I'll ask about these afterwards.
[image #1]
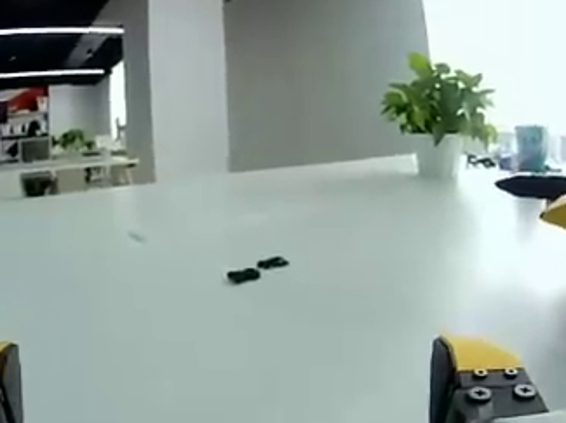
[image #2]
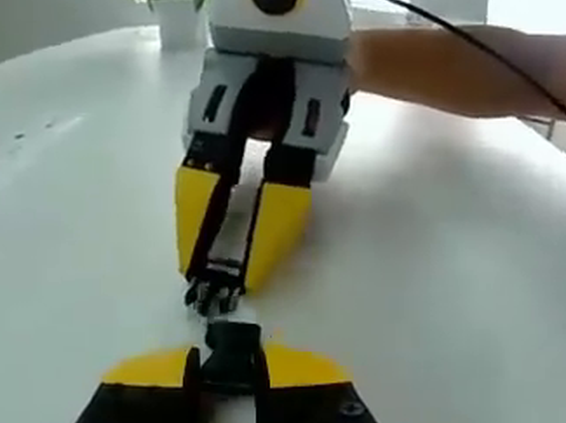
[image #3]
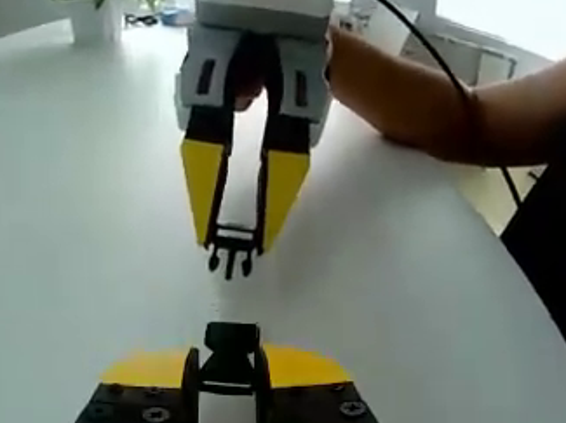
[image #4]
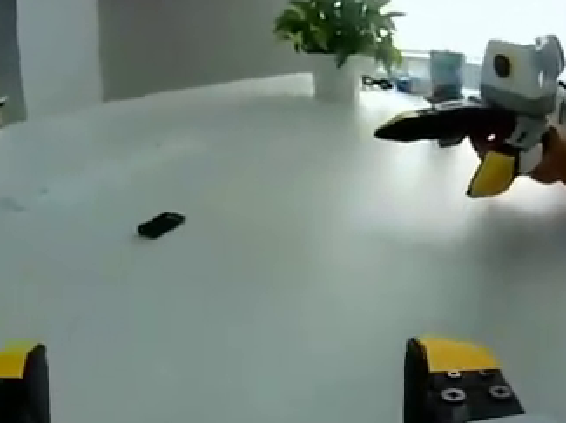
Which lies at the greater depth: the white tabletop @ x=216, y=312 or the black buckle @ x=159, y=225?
black buckle
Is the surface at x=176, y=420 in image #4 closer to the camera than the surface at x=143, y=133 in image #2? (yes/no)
Yes.
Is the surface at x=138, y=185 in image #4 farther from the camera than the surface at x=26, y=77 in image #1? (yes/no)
No.
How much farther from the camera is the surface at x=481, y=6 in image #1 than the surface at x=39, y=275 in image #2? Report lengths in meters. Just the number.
1.75
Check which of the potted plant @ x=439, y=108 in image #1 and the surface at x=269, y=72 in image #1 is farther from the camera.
surface at x=269, y=72 in image #1
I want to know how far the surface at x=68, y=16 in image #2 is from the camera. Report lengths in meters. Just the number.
1.74
